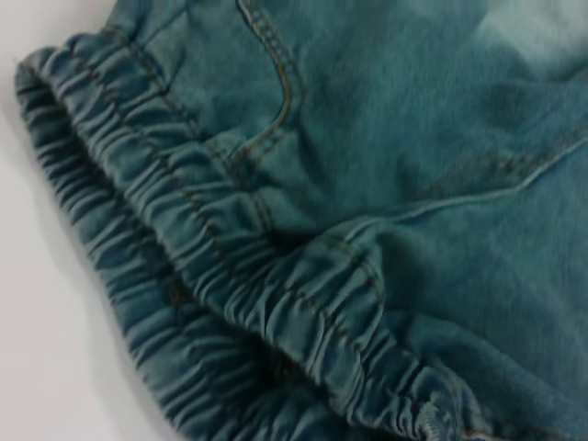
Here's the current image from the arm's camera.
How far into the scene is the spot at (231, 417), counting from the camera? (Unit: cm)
Roughly 18.5 cm.
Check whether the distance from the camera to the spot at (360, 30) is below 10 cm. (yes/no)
No.
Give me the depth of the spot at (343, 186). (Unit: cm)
Roughly 23.6 cm.
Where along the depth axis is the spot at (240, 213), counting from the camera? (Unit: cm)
Roughly 20.8 cm.
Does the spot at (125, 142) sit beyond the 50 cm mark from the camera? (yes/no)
No.
